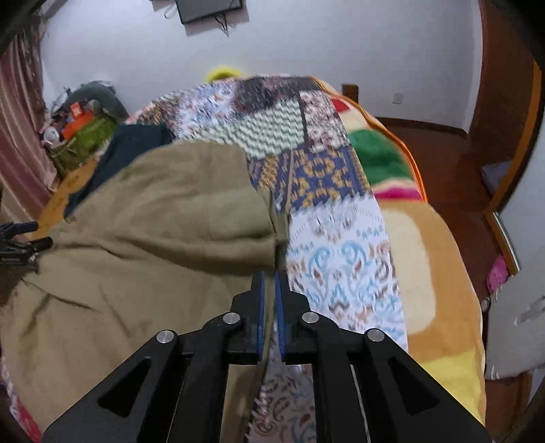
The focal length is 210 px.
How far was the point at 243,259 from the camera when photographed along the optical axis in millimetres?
177

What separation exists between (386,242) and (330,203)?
7.7 cm

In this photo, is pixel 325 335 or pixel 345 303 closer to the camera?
pixel 325 335

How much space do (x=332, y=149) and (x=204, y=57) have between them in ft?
4.341

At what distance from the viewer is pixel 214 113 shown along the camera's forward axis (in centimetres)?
52.6

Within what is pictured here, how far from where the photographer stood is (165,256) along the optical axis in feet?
0.596

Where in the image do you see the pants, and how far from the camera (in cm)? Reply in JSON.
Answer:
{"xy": [153, 218], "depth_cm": 19.0}

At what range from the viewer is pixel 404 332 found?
10.3cm

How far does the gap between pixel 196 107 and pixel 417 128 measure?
5.753 ft

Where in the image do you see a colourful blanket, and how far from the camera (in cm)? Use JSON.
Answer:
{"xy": [425, 256], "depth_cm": 13.4}

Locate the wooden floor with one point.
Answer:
(453, 170)

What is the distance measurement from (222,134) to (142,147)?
215 millimetres

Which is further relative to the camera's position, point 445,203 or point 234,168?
point 445,203

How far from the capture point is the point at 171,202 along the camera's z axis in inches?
7.96

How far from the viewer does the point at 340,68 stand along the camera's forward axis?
1.048 meters

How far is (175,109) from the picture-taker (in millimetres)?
574

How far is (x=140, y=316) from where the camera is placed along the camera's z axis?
14.4 centimetres

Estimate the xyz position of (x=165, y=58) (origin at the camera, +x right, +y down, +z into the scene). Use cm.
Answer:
(-68.7, -114.2, 96.5)

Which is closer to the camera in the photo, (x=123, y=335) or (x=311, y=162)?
(x=123, y=335)

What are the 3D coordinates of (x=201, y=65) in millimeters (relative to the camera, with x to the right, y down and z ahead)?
(-433, -1071, 1050)
